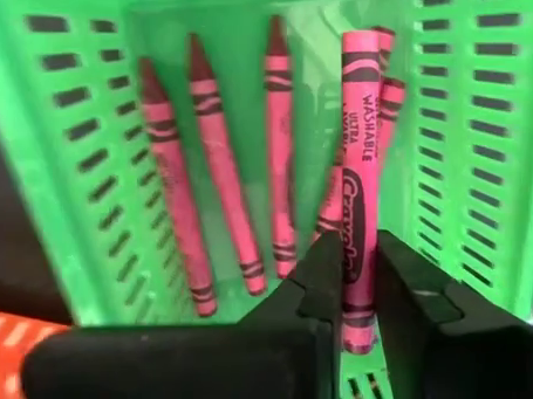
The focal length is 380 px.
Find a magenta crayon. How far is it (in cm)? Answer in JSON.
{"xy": [205, 94], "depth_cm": 11.6}
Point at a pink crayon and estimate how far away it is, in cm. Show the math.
Location: (362, 77)
Edges: (359, 353), (361, 31)
Span in pixels = √((361 - 359)² + (353 - 31)²) = 322 px
Physical span ≈ 8.0 cm
Depth = focal length × physical span / span in pixels = 380 × 8.0 / 322 = 9.4 cm
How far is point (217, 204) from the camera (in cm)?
13.5
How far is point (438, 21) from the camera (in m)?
0.118
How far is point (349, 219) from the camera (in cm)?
9.6
